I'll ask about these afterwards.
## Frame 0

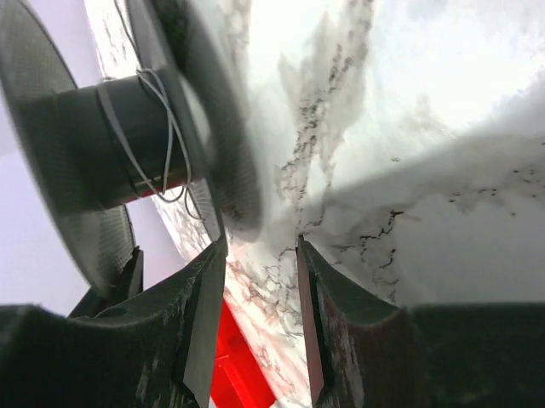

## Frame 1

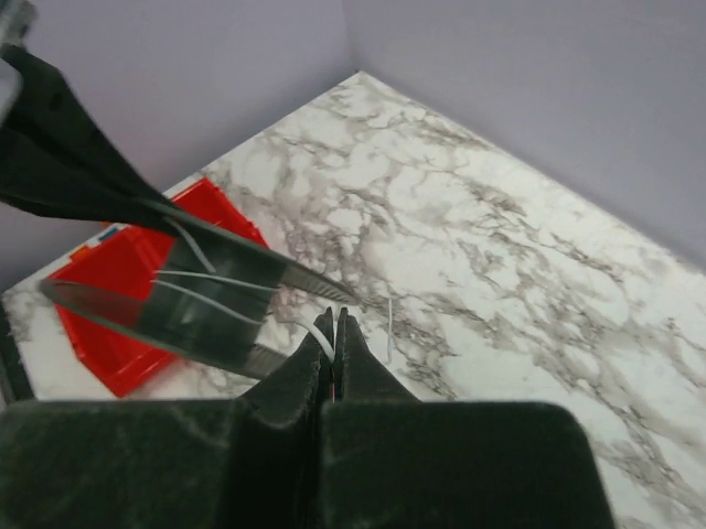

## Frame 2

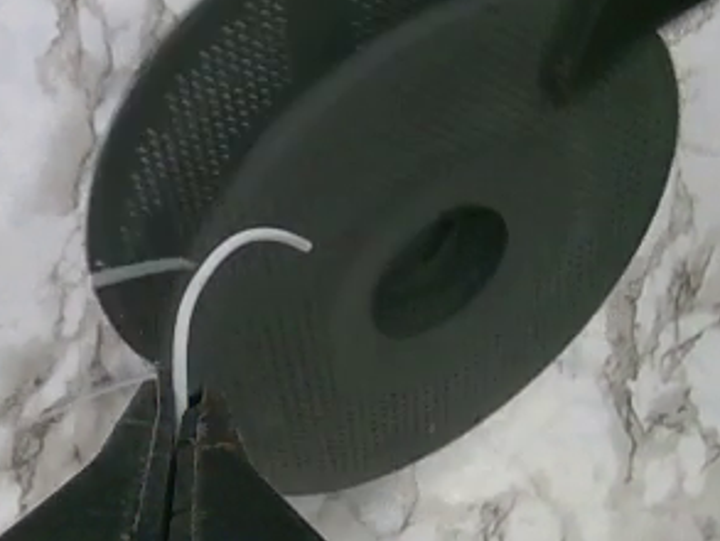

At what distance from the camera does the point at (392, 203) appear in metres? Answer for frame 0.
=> Estimated at 0.105m.
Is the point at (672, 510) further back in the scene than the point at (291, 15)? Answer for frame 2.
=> Yes.
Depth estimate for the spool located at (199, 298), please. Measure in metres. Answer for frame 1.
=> Its depth is about 0.265m.
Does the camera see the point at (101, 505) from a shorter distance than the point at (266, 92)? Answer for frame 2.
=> Yes.
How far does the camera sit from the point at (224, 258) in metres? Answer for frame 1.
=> Approximately 0.261m.
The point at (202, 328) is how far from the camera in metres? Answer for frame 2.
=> It's roughly 0.262m from the lens.
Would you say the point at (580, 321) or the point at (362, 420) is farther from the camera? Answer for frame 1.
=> The point at (580, 321) is further.
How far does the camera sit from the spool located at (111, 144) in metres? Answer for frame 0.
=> 0.194m or so.
